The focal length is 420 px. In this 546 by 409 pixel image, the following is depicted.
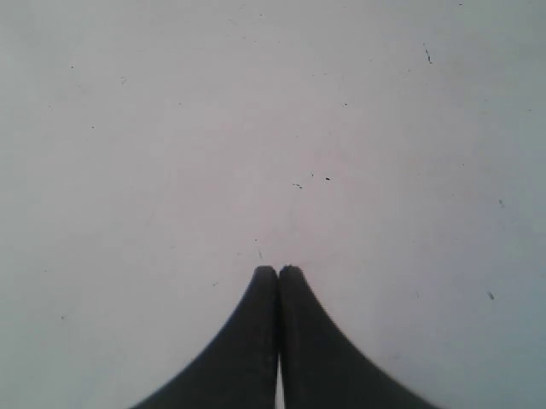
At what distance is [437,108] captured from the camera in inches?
14.92

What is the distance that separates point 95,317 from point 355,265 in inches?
6.73

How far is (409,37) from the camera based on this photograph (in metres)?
0.47

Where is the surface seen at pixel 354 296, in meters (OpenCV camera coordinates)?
(0.051, 0.068, 0.258)

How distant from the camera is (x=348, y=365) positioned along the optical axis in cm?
7.1

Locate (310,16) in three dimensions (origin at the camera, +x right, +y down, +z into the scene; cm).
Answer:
(4.8, -21.4, 53.3)

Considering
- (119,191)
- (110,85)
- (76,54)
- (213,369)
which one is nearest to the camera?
(213,369)

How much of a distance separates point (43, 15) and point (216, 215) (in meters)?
0.51

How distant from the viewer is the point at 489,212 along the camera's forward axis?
29.2 cm

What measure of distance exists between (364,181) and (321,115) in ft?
0.31

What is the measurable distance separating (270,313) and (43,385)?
8.87 inches

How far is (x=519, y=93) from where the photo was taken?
38.1 cm

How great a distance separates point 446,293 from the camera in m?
0.25

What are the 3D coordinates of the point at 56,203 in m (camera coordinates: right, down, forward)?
(-0.176, 0.014, 0.346)

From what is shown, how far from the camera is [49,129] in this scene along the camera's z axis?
0.42 m

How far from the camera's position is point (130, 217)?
12.81 inches

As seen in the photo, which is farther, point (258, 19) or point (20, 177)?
point (258, 19)

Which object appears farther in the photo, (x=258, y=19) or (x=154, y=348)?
(x=258, y=19)

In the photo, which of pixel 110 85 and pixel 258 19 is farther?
pixel 258 19

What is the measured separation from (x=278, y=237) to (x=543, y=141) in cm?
22.5

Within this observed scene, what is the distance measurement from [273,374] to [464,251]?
0.24m

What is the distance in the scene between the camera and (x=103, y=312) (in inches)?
10.79

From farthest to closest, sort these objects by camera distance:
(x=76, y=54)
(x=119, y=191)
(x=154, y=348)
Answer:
(x=76, y=54)
(x=119, y=191)
(x=154, y=348)
